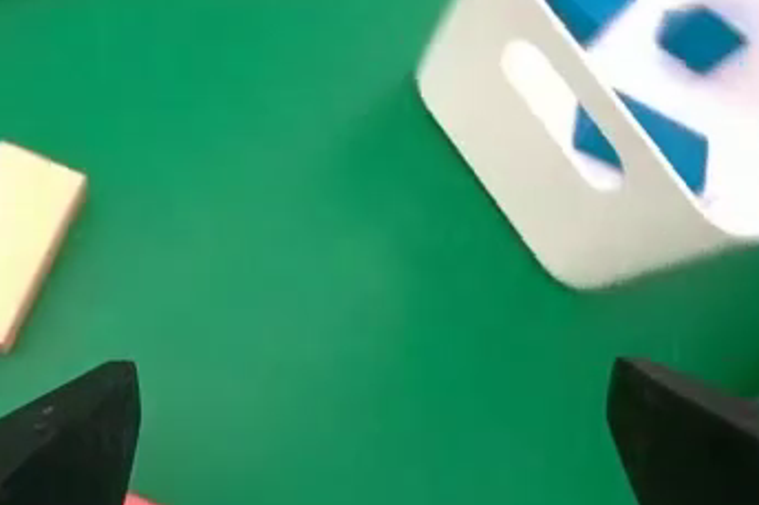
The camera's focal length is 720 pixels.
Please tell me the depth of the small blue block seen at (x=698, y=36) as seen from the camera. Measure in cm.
34.0
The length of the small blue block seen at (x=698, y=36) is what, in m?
0.036
